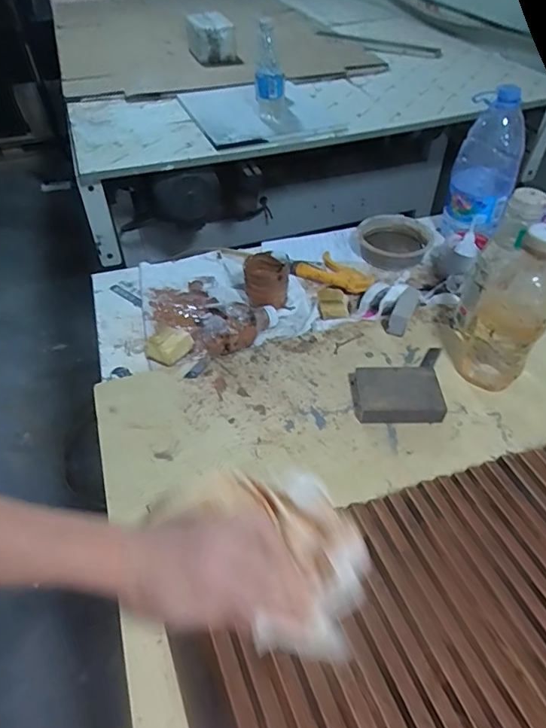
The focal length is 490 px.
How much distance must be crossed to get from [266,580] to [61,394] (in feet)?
5.206

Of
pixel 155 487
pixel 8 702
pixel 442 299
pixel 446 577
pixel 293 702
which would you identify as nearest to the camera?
pixel 293 702

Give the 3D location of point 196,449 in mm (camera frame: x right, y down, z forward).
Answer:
(-88, 99, 567)

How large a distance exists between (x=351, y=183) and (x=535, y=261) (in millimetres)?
1414

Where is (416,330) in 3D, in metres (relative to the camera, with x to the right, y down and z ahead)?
(0.206, -0.048, 0.707)

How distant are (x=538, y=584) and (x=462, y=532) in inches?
2.70

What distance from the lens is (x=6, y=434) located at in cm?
170.8

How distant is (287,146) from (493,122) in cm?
52.7

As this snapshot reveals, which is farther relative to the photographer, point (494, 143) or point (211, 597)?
point (494, 143)

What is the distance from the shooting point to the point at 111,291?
0.790 m

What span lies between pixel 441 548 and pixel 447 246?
0.546 m

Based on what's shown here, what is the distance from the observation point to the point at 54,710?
3.757ft

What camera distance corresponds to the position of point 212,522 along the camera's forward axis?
0.396 meters

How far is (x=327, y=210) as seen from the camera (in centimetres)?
182.7

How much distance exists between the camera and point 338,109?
132.8 centimetres

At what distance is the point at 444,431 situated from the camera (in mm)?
585

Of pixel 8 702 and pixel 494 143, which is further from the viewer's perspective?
pixel 8 702

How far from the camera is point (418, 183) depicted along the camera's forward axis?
1907mm

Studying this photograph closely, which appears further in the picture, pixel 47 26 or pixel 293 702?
pixel 47 26

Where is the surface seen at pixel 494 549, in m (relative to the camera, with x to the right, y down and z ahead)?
(0.194, 0.163, 0.434)

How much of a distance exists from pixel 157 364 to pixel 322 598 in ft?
1.294

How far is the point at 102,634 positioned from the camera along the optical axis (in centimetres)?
121.2

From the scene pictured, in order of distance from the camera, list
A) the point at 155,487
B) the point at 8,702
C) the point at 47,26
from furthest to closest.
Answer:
the point at 47,26
the point at 8,702
the point at 155,487
